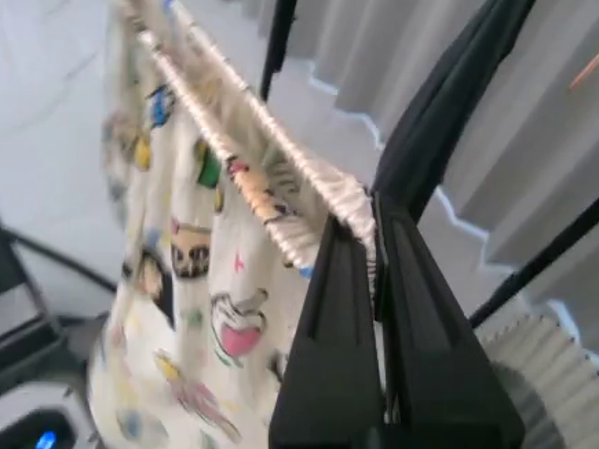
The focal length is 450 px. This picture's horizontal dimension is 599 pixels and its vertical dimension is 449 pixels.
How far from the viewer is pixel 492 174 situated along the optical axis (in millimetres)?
1373

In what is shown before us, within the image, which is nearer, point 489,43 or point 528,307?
point 489,43

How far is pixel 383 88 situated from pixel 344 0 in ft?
1.12

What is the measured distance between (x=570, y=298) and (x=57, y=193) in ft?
4.99

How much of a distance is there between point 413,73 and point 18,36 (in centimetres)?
137.4

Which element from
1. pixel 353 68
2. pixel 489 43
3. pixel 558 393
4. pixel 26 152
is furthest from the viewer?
pixel 353 68

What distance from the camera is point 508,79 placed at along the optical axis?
1243 mm

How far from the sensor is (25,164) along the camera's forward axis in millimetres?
1291

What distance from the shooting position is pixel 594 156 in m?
1.09

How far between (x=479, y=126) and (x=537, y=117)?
19.9cm

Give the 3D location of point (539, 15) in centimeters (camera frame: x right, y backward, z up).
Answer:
(62.1, -110.9, 54.1)

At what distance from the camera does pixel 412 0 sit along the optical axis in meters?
1.39

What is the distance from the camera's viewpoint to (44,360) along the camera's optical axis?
55.2cm

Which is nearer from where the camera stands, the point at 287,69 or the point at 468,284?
the point at 468,284

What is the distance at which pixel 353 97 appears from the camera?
1717 mm

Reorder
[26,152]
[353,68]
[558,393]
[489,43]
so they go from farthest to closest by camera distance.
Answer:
1. [353,68]
2. [26,152]
3. [558,393]
4. [489,43]

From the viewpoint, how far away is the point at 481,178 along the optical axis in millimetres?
1407

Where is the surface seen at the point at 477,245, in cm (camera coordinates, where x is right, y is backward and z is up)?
(60.8, -149.4, -7.3)

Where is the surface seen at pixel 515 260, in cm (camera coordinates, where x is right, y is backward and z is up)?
(69.6, -139.5, -11.8)

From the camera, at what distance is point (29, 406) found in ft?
1.66

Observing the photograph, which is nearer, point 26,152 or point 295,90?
point 26,152

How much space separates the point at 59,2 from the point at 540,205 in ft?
6.22

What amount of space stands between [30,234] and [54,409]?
2.590ft
